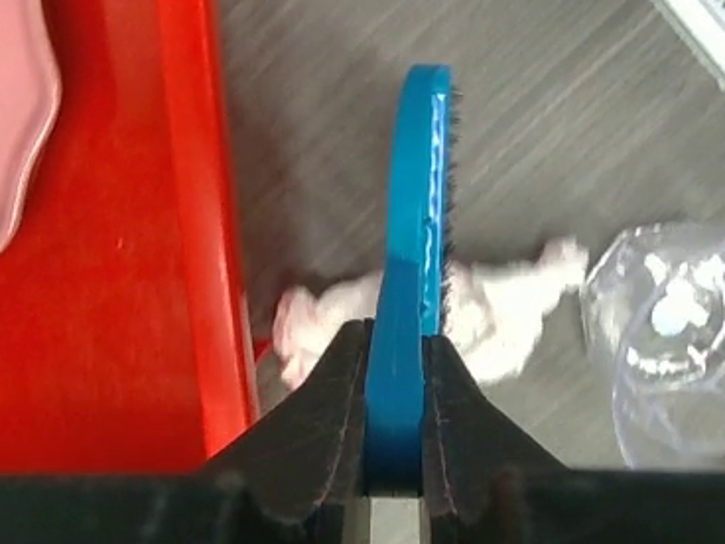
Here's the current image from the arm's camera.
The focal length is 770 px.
> Give the depth of the spot at (x=261, y=217) relative to the camera. [m]
Looks like 0.284 m.
> Give the depth of the spot at (x=50, y=298) relative to the camera. [m]
Looks like 0.292 m.
> Give the depth of the spot at (x=95, y=115) relative to the camera. [m]
Looks like 0.277 m.
> Give the depth of the spot at (x=548, y=371) relative to the camera. [m]
Looks like 0.287 m.
> Give the depth of the spot at (x=432, y=127) relative to the camera. [m]
Looks like 0.159 m.
> Give the depth of the spot at (x=138, y=450) relative to the camera. [m]
Looks like 0.301 m.
> Give the 3D distance separating the spot at (x=50, y=298) and the spot at (x=432, y=127). [m]
Estimated: 0.190 m.
